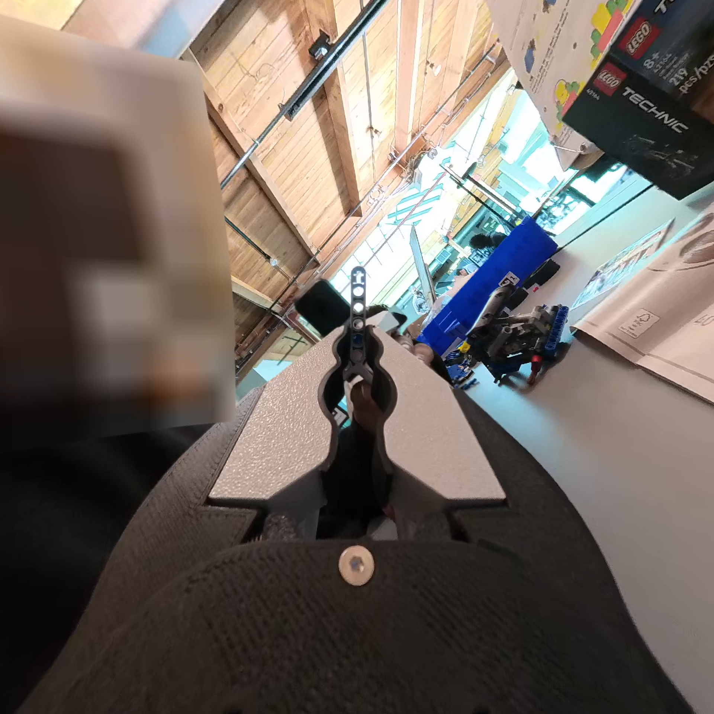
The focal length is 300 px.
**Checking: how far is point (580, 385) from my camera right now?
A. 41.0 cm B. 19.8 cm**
B

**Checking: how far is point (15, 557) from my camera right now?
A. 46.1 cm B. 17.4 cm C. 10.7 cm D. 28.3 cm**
B

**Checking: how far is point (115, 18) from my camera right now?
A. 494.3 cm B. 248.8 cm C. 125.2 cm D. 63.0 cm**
C

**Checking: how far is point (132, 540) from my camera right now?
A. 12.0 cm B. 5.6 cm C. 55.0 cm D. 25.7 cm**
B

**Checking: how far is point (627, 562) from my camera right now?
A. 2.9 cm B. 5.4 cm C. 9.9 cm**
C

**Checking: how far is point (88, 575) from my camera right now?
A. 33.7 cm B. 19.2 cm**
B

